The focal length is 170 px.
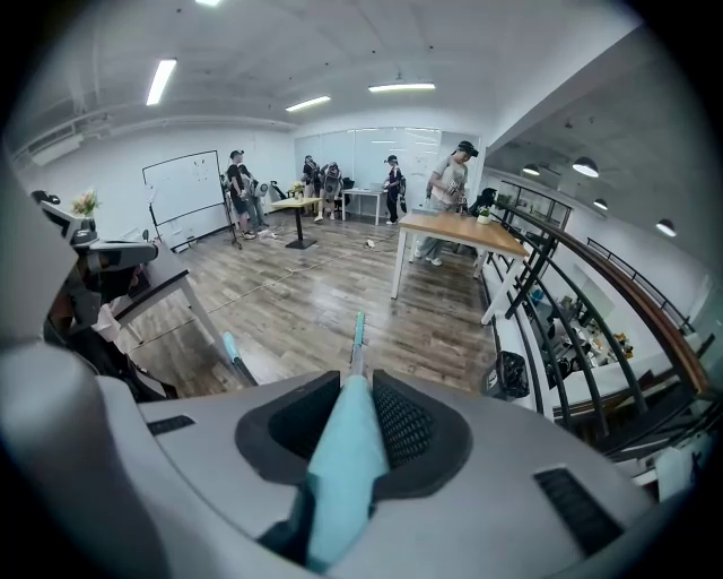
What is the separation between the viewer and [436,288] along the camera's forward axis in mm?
1807

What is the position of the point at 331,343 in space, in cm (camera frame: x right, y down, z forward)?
(-22.0, 42.0, 121.8)

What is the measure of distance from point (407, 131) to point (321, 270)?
4043mm

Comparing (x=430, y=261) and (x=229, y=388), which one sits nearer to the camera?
(x=229, y=388)

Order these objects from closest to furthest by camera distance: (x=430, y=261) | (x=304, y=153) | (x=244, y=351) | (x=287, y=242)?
(x=244, y=351)
(x=430, y=261)
(x=287, y=242)
(x=304, y=153)

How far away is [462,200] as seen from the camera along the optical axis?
1693 mm

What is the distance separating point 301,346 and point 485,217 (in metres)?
2.020

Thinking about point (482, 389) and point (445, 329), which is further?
point (445, 329)

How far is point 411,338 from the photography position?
1266mm

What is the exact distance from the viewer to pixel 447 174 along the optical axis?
155.8cm

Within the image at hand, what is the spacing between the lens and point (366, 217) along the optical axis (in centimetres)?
436.9

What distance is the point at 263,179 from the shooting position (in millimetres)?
4117

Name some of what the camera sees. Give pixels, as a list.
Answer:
- long teal broom handle (345, 451)

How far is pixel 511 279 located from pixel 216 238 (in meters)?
5.124

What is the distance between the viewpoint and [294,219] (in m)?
4.086

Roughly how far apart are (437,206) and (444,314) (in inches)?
50.09

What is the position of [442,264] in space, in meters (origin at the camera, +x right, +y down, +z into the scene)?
(1.172, -0.327, 2.308)

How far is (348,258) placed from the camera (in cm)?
234.3
